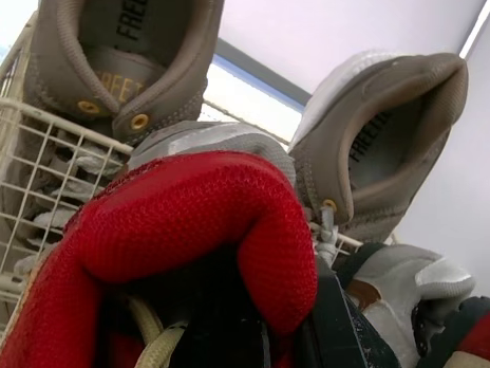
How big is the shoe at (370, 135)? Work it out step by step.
True span ≈ 8.7 cm
Opposite edges: (333, 208), (411, 56)
Span in the image = √((411 - 333)² + (208 - 56)²) = 171 px
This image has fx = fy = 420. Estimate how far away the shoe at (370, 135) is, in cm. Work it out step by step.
Distance = focal length × true span / span in the image = 420 × 8.7 / 171 = 21.4 cm
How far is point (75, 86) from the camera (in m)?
0.16
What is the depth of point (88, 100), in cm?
16.9
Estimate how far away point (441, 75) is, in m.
0.21
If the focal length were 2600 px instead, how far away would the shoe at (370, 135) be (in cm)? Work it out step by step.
Distance = focal length × true span / span in the image = 2600 × 8.7 / 171 = 132.3 cm
